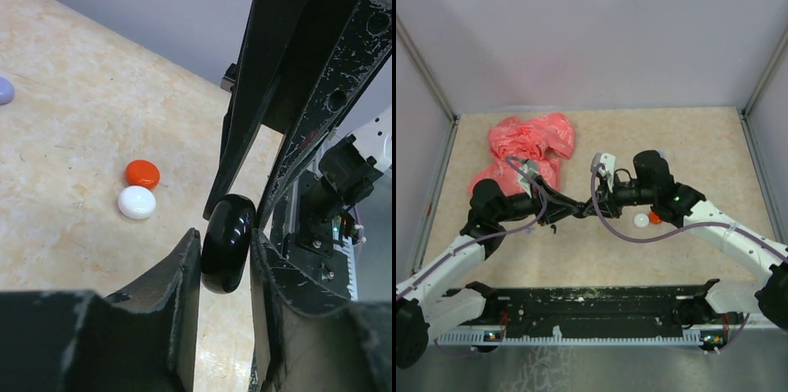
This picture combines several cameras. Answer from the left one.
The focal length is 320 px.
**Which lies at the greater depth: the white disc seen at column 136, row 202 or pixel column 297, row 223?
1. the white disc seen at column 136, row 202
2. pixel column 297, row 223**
2.

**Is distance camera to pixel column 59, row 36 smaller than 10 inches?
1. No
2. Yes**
1.

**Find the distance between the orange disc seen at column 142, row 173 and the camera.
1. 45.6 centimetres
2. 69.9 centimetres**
1.

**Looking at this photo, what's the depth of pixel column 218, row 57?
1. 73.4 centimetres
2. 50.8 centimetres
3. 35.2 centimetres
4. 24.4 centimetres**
1.

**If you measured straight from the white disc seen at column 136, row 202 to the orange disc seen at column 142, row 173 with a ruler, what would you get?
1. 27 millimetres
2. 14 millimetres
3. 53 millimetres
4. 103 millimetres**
3.

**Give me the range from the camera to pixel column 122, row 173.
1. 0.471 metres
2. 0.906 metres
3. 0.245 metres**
1.

